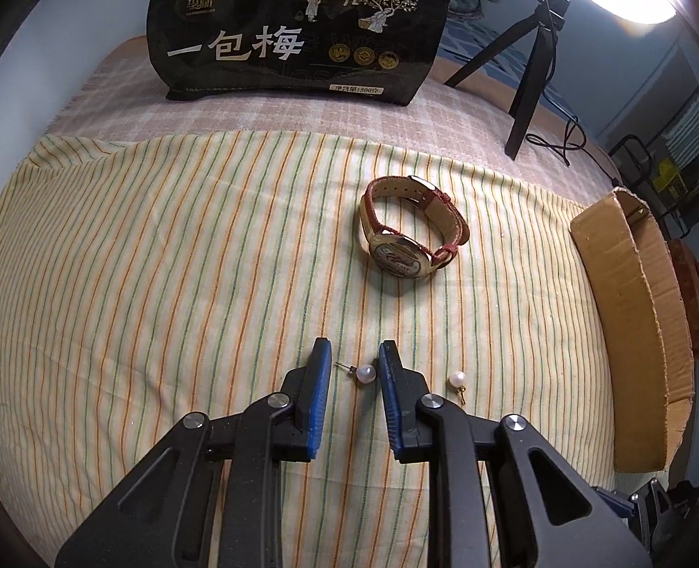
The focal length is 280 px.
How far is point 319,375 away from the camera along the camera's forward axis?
0.095 meters

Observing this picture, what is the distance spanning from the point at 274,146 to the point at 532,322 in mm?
205

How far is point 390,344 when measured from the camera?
0.118 metres

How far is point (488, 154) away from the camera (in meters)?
0.212

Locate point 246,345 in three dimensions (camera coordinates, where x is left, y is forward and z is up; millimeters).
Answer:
(46, 118, -28)

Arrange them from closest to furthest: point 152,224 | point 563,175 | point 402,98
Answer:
point 152,224, point 402,98, point 563,175

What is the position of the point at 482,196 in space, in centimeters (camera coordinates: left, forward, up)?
(-9.7, 18.1, 6.3)

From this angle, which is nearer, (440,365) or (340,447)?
(340,447)

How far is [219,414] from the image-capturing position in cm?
10.4

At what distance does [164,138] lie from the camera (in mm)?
139

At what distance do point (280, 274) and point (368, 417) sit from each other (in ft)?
0.262

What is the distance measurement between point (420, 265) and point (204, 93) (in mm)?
225

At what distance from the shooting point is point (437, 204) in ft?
0.507

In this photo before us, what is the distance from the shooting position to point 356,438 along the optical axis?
0.368 ft

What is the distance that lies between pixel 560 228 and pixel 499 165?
0.263 feet

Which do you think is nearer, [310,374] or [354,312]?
[310,374]

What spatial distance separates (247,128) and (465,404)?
0.223m

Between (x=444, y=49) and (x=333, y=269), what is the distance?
21.72 inches

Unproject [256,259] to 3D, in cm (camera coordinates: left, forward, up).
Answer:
(4.6, 13.4, 1.2)

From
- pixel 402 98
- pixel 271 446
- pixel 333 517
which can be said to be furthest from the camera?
pixel 402 98

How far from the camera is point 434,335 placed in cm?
13.8

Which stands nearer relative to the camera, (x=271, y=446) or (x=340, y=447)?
(x=271, y=446)

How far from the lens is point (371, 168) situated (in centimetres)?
16.9
